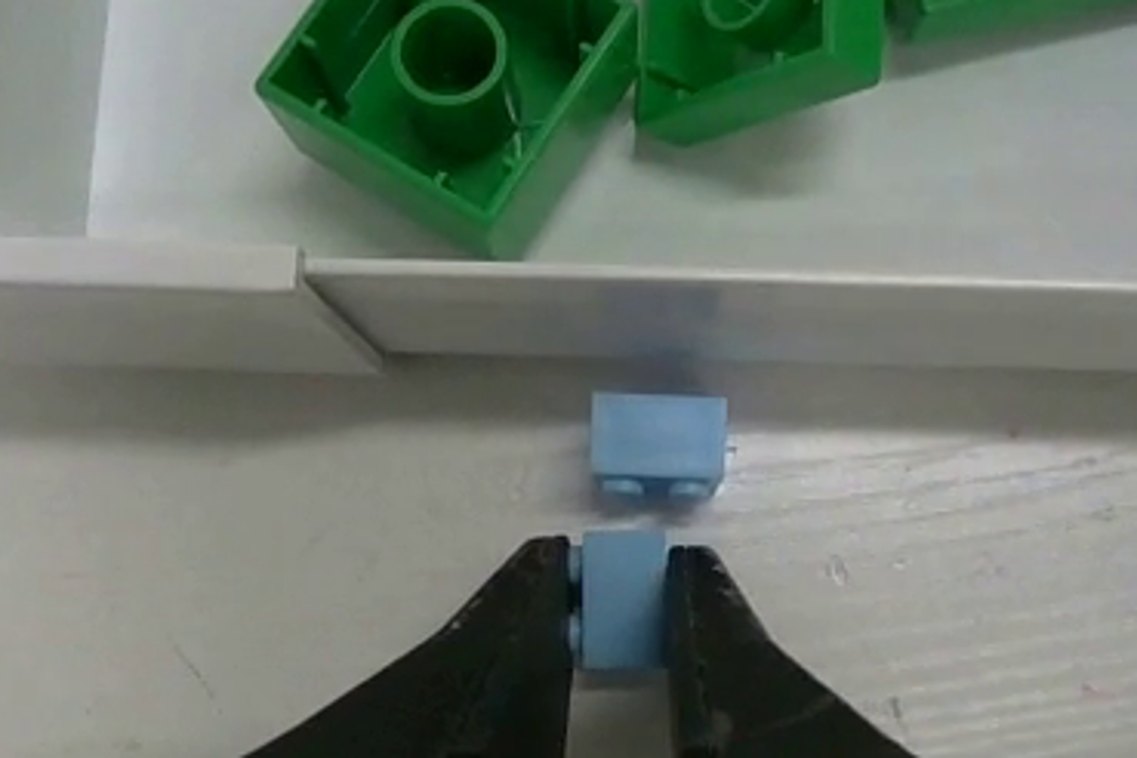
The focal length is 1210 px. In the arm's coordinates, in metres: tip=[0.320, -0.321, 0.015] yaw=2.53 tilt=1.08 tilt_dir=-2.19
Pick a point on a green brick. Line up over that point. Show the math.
Green brick: pixel (454, 69)
Where the gripper would land: (636, 570)
Offset right in the picture ≈ -0.023 m
Offset up in the picture ≈ 0.059 m
Picture right, in the arm's axes = (cos(yaw), sin(yaw)) = (cos(2.53), sin(2.53)) = (-0.819, 0.574)
Picture up, in the arm's axes = (-sin(yaw), cos(yaw)) = (-0.574, -0.819)
Move = offset right × picture right + offset up × picture up = -0.023 × (-0.819, 0.574) + 0.059 × (-0.574, -0.819) = (-0.015, -0.062) m
Goal = tip + move = (0.320, -0.321) + (-0.015, -0.062) = (0.305, -0.383) m
Length of the move = √((-0.015)² + (-0.062)²) = 0.064 m
Lined up to begin with (within 0.02 m)? 0.064 ≥ 0.02, so no
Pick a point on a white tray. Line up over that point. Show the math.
White tray: pixel (1120, 192)
Where the gripper would land: (636, 570)
Offset right in the picture ≈ 0.064 m
Offset up in the picture ≈ 0.050 m
Picture right, in the arm's axes = (cos(yaw), sin(yaw)) = (cos(2.53), sin(2.53)) = (-0.819, 0.574)
Picture up, in the arm's axes = (-sin(yaw), cos(yaw)) = (-0.574, -0.819)
Move = offset right × picture right + offset up × picture up = 0.064 × (-0.819, 0.574) + 0.050 × (-0.574, -0.819) = (-0.081, -0.004) m
Goal = tip + move = (0.320, -0.321) + (-0.081, -0.004) = (0.239, -0.325) m
Length of the move = √((-0.081)² + (-0.004)²) = 0.081 m
Lined up to begin with (within 0.02 m)? 0.081 ≥ 0.02, so no
